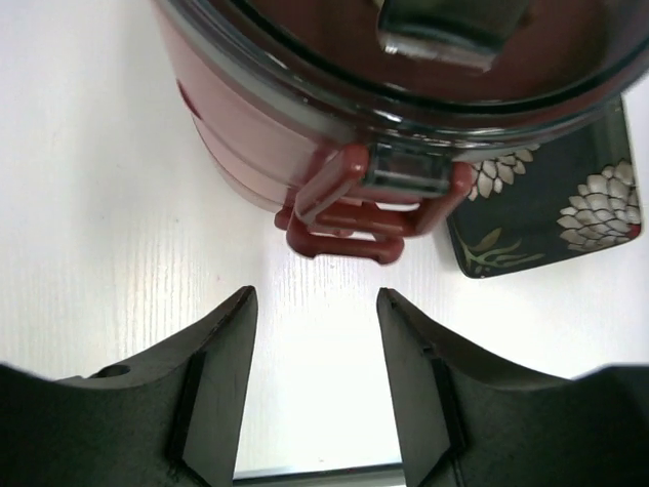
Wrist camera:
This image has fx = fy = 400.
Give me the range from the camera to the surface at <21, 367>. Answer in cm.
27.9 cm
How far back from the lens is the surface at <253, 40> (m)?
0.071 m
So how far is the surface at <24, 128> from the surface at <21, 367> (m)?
0.169 m
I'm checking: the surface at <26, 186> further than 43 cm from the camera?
nope
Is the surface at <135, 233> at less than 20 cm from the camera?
nope
